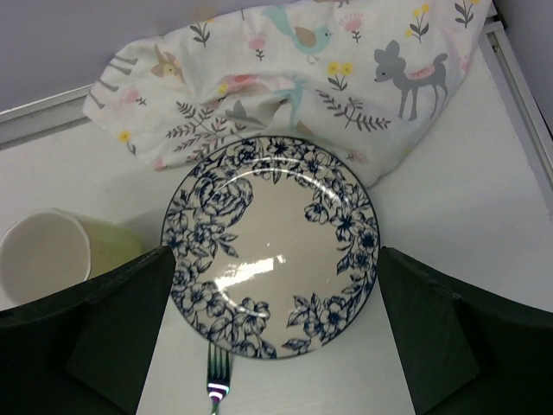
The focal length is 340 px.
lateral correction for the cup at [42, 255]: Left
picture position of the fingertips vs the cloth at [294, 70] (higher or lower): Lower
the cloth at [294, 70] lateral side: Right
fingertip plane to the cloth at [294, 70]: 28 cm
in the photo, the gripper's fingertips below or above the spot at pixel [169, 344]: Above
